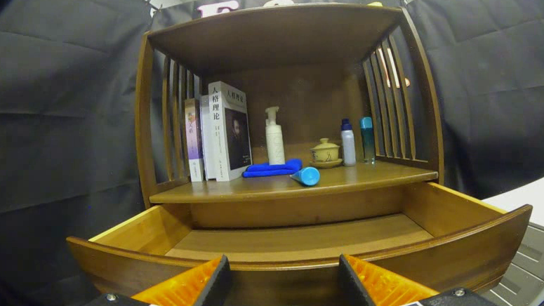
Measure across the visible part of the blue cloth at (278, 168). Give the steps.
Real size ≈ 14.6 cm
Opposite edges: (243, 173), (301, 165)
Apparent size = √((301 - 243)² + (173 - 165)²) = 59 px
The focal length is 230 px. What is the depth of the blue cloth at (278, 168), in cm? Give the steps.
Depth = focal length · real size / apparent size = 230 · 14.6 / 59 = 56.9 cm
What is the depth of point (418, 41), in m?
0.315
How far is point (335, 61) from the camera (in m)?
0.656
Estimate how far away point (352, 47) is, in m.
0.544
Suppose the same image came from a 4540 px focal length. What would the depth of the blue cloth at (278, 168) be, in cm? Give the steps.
Depth = focal length · real size / apparent size = 4540 · 14.6 / 59 = 1123.5 cm
